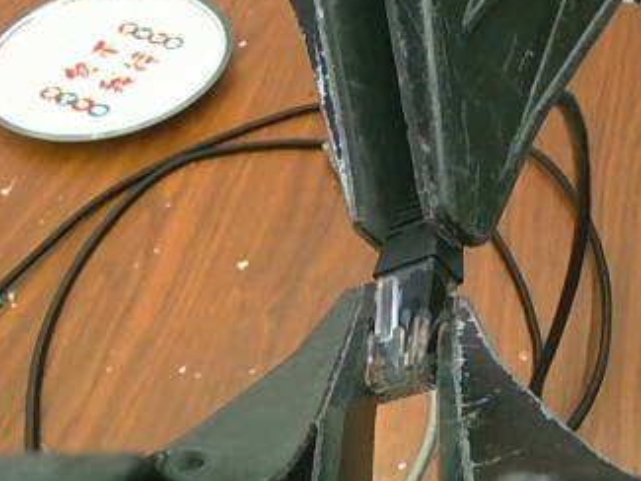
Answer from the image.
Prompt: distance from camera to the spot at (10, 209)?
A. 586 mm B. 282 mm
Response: A

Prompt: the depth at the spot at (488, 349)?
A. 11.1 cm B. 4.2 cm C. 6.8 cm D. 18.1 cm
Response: A

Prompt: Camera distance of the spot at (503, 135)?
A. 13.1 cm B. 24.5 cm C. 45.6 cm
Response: A

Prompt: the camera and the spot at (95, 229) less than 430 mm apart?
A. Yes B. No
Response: B

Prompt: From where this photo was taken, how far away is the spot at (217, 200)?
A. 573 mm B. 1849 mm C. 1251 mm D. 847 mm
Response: A

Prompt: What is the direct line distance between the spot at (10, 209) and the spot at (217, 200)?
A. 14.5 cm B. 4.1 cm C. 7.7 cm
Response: A

